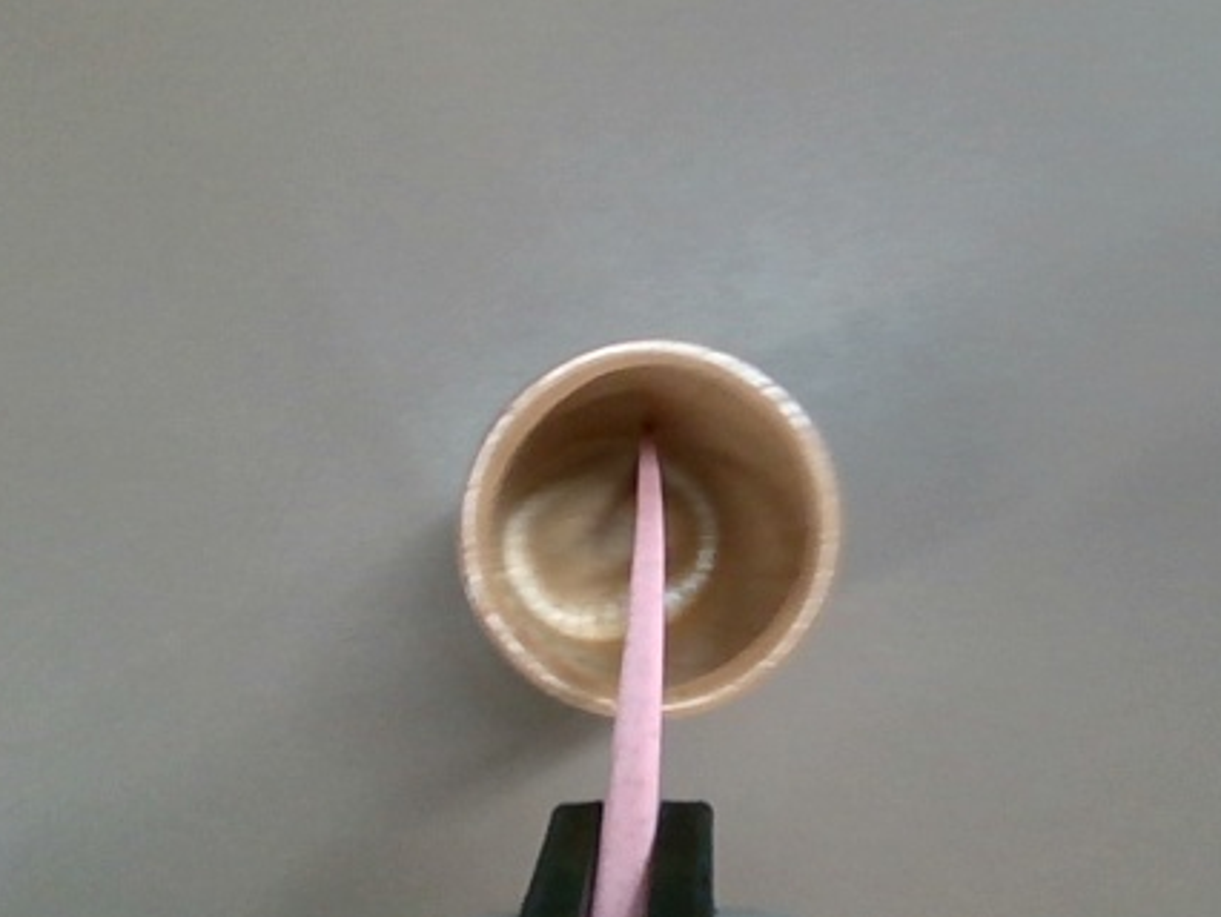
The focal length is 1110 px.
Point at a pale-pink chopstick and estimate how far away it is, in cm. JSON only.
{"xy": [640, 626], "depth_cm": 20.7}
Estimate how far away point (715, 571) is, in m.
0.33
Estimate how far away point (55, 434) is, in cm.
32.6
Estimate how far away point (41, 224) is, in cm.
32.9
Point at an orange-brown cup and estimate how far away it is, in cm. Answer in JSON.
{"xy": [792, 551], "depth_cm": 27.4}
